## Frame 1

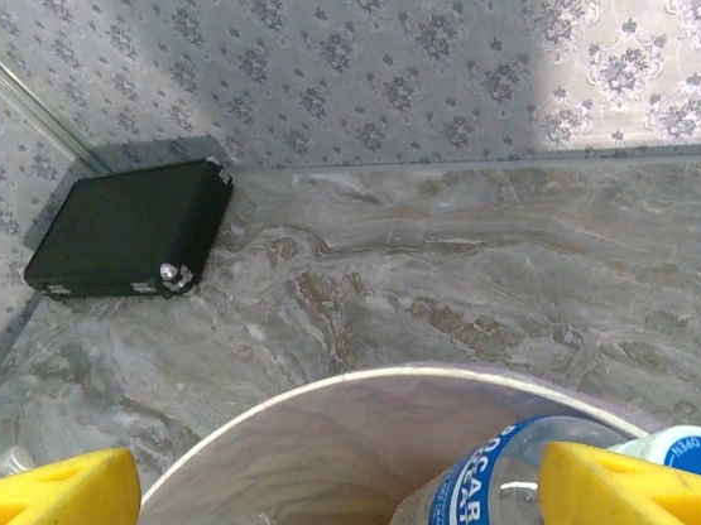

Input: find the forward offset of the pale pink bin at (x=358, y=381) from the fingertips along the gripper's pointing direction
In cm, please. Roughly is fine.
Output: 8 cm in the pointing direction.
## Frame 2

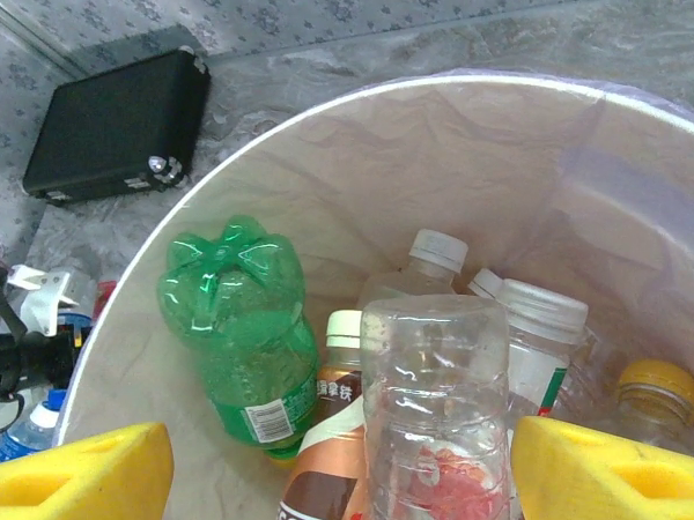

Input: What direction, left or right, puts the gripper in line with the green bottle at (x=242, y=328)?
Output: The answer is left.
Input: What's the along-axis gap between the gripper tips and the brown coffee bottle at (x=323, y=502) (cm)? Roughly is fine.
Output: Looks like 6 cm.
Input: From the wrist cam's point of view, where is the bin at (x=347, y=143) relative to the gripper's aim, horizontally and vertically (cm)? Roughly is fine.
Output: 0 cm to the right and 4 cm up to line up with the bin at (x=347, y=143).
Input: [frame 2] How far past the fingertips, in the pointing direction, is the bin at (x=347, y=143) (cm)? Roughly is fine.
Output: Close to 13 cm.
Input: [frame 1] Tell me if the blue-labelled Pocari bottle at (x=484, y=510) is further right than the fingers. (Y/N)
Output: Y
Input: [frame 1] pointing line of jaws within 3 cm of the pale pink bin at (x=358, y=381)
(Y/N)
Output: N
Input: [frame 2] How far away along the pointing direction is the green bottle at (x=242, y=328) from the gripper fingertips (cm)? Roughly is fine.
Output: Close to 9 cm.
